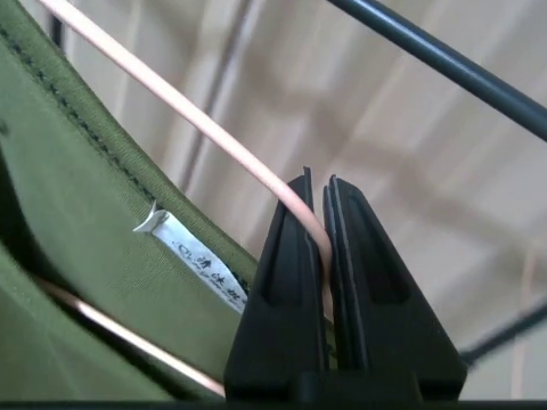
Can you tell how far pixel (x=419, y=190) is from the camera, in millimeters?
586 millimeters
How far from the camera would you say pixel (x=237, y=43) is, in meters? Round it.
0.55 meters
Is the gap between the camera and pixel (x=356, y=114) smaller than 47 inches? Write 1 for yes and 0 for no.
1
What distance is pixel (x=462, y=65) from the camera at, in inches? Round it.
11 inches
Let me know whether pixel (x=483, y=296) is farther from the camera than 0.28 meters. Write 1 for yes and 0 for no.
1
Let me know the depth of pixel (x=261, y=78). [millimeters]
574 millimeters
